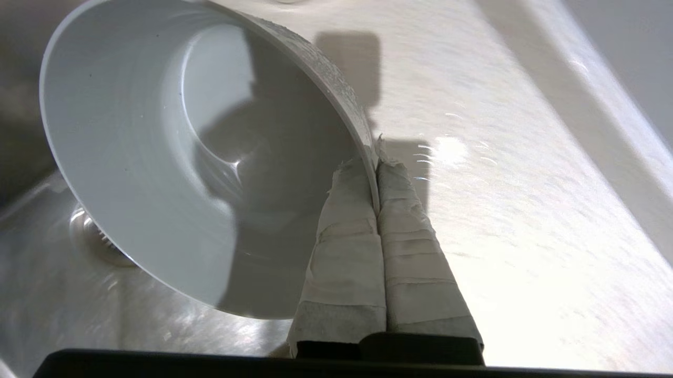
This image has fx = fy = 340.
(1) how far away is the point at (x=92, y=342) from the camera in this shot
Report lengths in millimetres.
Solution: Measured from the camera, the point at (x=92, y=342) is 447mm away.
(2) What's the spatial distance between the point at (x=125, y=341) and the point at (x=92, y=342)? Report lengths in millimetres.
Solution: As the crow flies, the point at (x=125, y=341) to the point at (x=92, y=342) is 44mm.
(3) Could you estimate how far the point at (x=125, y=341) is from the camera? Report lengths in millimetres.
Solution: The distance between the lens and the point at (x=125, y=341) is 447mm.
